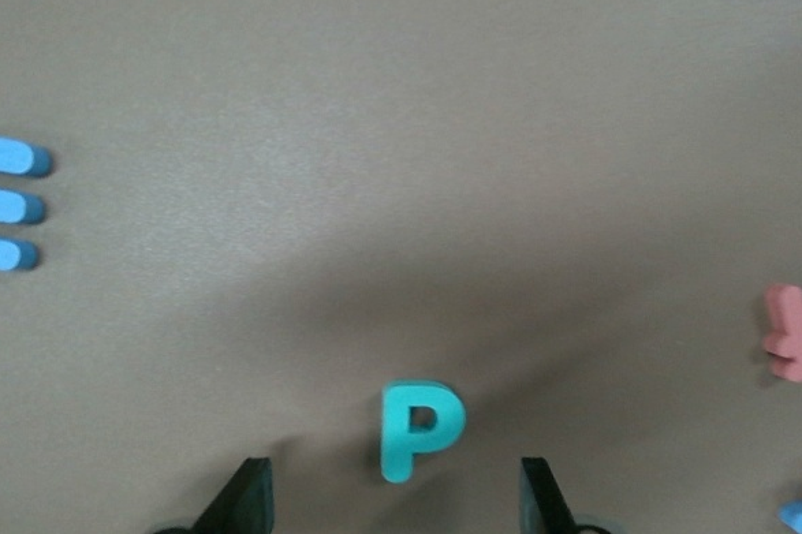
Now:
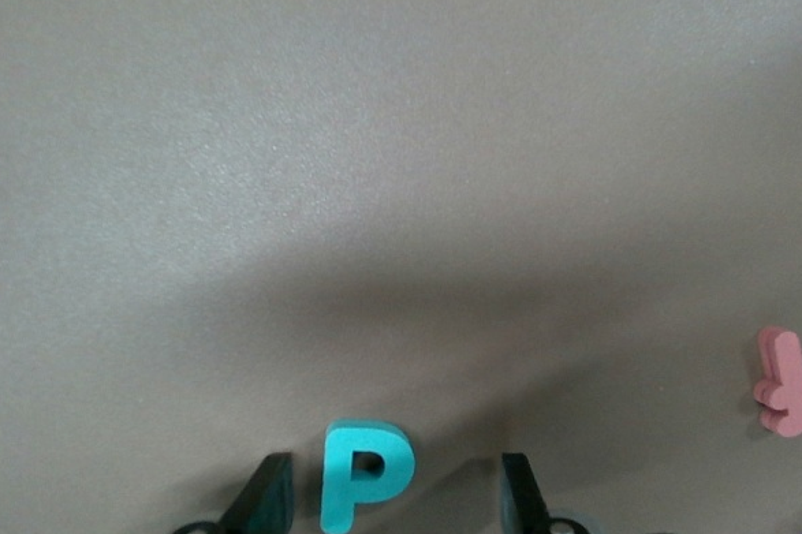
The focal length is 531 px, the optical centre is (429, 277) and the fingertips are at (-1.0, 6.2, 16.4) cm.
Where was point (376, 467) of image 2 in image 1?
[430, 420]
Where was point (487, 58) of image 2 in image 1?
[513, 50]
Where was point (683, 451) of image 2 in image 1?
[701, 401]
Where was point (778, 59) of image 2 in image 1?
[778, 56]
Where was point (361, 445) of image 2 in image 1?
[416, 401]
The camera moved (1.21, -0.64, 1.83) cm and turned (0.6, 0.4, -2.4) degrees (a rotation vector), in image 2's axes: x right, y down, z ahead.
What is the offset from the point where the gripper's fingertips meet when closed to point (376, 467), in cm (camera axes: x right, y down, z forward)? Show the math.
Match in image 1: (430, 420)
Lens distortion: small
Corrected for the turn = (430, 420) rotated by (-0.6, -0.4, 2.4) degrees = (420, 426)
Shift in x = 420 - 376 = 44 px
Pixels from centre = 420 - 429 = -9 px
Depth = (focal length * move right - pixels from centre * move ahead) / shift = (531 * 1.21 - (-9) * 1.83) / 44 = (642.51 - (-16.47)) / 44 = 658.98 / 44 = 15.0 cm
Right of the camera = (x - centre x) * depth / focal length = (376 - 429) * 15.0 / 531 = -1.5 cm
Down from the camera = (y - centre y) * depth / focal length = (467 - 277) * 15.0 / 531 = 5.4 cm
Offset = (right, down, depth) - fingertips = (-1.5, 5.4, 15.0) - (-1.0, 6.2, 16.4) = (-0.5, -0.8, -1.4) cm
Between the fingers? yes
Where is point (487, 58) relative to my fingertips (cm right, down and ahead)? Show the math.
Match in image 1: (513, 50)
Lens distortion: small
Corrected for the turn = (513, 50) rotated by (-0.6, -0.4, 2.4) degrees = (518, 60)
Shift in x = 518 - 487 = 31 px
Pixels from centre = 518 - 429 = 89 px
Depth = (focal length * move right - pixels from centre * move ahead) / shift = (531 * 1.21 - 89 * 1.83) / 31 = (642.51 - 162.87) / 31 = 479.64 / 31 = 15.5 cm
Right of the camera = (x - centre x) * depth / focal length = (487 - 429) * 15.5 / 531 = 1.7 cm
Down from the camera = (y - centre y) * depth / focal length = (58 - 277) * 15.5 / 531 = -6.4 cm
Offset = (right, down, depth) - fingertips = (1.7, -6.4, 15.5) - (-1.0, 6.2, 16.4) = (2.7, -12.6, -0.9) cm
Between the fingers? no
